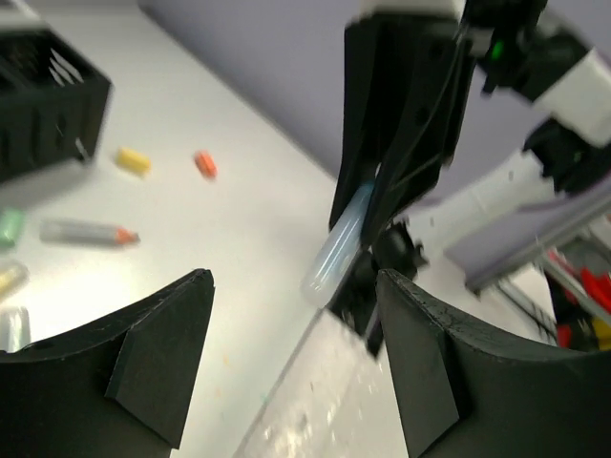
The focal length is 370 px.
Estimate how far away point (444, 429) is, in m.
0.08
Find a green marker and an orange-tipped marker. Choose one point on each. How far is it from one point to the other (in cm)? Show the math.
Green marker: pixel (11, 218), depth ~ 38.9 cm
Orange-tipped marker: pixel (204, 162), depth ~ 61.2 cm
Difference in the image plane ~ 17.5 cm
Depth difference = 61.2 - 38.9 = 22.3 cm
Straight-line distance = sqrt(difference in the image plane**2 + depth difference**2) = sqrt(17.5**2 + 22.3**2) = 28.3 cm
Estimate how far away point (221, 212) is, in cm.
58.5
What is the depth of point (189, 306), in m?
0.12
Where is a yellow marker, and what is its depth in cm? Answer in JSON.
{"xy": [130, 159], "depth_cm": 52.6}
